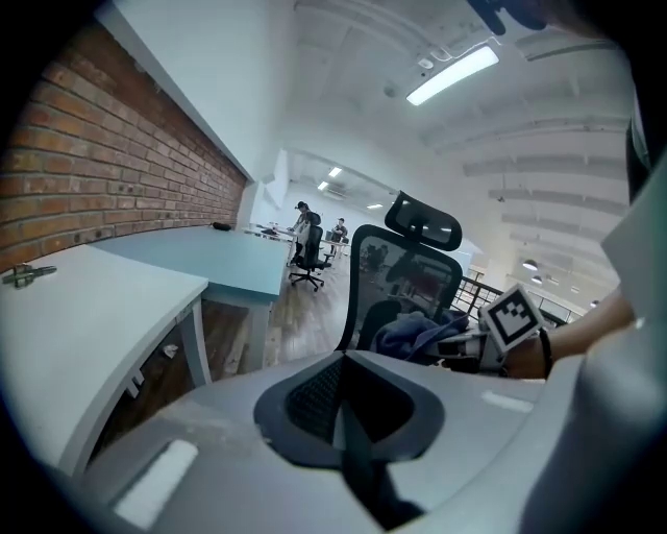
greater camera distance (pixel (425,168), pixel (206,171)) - pixel (425,168)
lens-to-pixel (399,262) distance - 1.9 feet
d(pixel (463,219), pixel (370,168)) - 9.4 feet
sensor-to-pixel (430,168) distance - 8.7 feet
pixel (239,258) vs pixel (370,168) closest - pixel (239,258)
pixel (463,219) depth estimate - 10.9 feet
